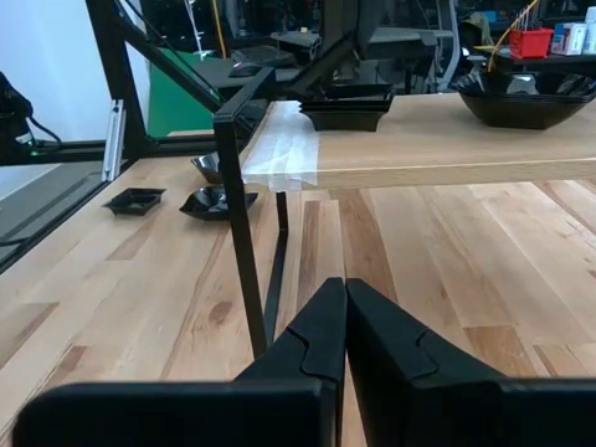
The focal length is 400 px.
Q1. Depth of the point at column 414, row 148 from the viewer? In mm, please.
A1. About 244 mm

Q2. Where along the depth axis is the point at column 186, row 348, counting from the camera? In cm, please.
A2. About 31.8 cm

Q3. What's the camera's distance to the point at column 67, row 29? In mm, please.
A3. About 2343 mm

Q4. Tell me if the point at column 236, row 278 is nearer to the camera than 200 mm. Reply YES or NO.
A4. NO

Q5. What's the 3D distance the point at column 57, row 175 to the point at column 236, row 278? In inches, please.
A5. About 19.6 in

